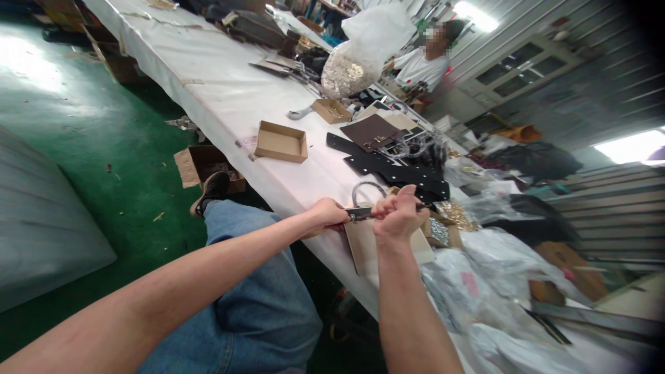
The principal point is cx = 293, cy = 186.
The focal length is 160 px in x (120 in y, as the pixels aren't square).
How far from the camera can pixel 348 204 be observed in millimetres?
470

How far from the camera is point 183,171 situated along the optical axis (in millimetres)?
872

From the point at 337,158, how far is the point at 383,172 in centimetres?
18.4

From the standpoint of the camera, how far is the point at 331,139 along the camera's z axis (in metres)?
0.638

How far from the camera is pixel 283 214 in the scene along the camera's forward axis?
1.637 ft

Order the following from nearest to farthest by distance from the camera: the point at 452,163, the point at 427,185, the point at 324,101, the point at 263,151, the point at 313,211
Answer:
the point at 313,211 → the point at 263,151 → the point at 427,185 → the point at 324,101 → the point at 452,163

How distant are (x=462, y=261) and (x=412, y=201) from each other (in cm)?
41.5

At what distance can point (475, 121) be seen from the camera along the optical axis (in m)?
2.910

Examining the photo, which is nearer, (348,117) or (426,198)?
(426,198)

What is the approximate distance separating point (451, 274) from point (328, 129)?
71.9cm

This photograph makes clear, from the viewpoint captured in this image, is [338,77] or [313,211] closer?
[313,211]

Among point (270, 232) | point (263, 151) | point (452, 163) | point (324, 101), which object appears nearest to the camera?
point (270, 232)

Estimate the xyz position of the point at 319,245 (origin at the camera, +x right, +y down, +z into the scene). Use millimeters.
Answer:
(72, 214, 443)

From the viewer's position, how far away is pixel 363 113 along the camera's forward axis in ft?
2.492

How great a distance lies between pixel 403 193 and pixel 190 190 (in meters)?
1.133

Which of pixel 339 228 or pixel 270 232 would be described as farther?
pixel 339 228

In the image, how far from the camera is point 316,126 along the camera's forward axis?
0.654m

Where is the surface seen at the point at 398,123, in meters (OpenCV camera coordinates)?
(0.477, -0.377, 0.727)

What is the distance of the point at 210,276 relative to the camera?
184 millimetres

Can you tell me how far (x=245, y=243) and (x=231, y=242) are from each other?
1.9cm

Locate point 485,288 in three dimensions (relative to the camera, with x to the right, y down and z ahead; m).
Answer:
(0.545, 0.383, 0.455)

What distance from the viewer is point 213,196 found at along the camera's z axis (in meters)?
0.720

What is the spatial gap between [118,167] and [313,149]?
3.919 feet
